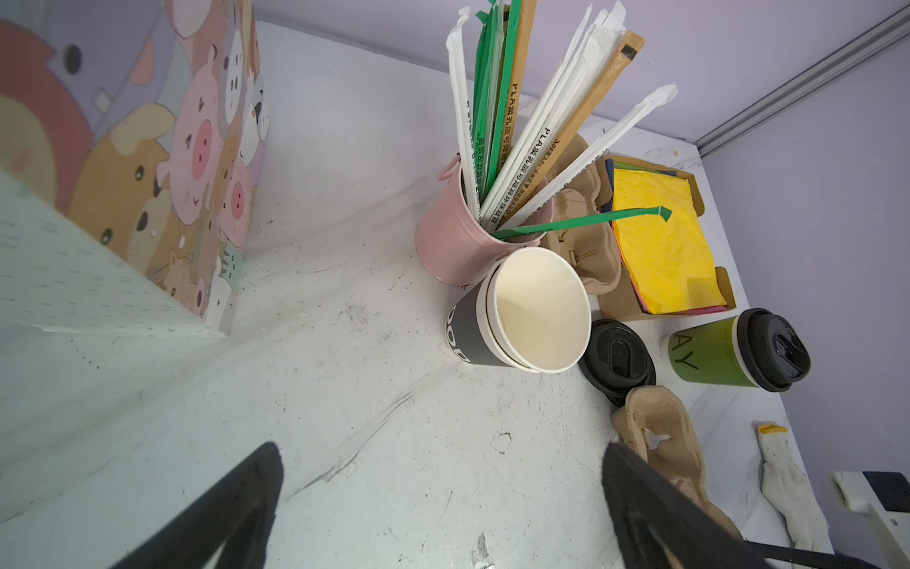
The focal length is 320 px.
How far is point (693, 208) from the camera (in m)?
0.506
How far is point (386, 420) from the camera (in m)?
0.291
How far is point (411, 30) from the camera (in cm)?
41.3
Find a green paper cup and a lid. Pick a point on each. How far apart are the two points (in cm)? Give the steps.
Green paper cup: pixel (747, 350), depth ≈ 35.5 cm
Lid: pixel (775, 356), depth ≈ 34.8 cm
Offset in the image plane ≈ 2.5 cm
Depth offset = 35.5 - 34.8 = 0.7 cm
Total distance = √(offset in the image plane² + depth offset²) = √(2.5² + 0.7²) = 2.6 cm
